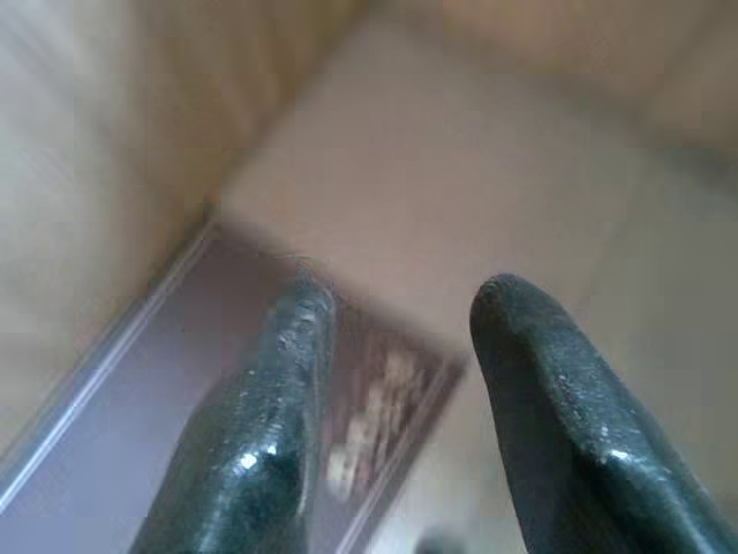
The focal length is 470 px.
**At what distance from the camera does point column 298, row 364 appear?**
Around 6.7 cm.

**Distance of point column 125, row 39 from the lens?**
Around 43.5 cm.

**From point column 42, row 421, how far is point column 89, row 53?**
Around 48.7 cm.

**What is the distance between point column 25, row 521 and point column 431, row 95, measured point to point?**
Around 85.6 cm.

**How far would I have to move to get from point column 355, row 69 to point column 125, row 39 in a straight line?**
Around 46.8 cm.

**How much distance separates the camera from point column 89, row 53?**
Around 41.3 cm.

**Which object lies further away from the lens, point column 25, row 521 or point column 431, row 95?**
Point column 431, row 95.

